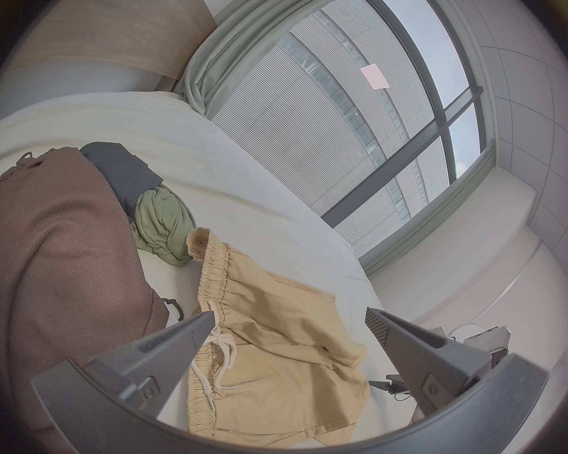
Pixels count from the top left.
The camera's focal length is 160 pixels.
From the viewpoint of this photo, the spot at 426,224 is 59.3 inches away.
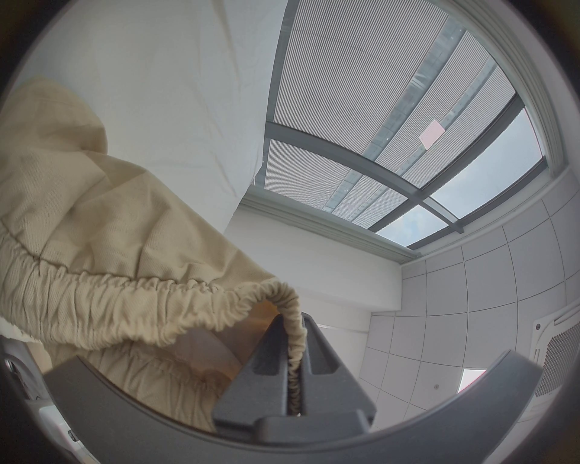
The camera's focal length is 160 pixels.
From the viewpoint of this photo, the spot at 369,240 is 76.0 inches away.
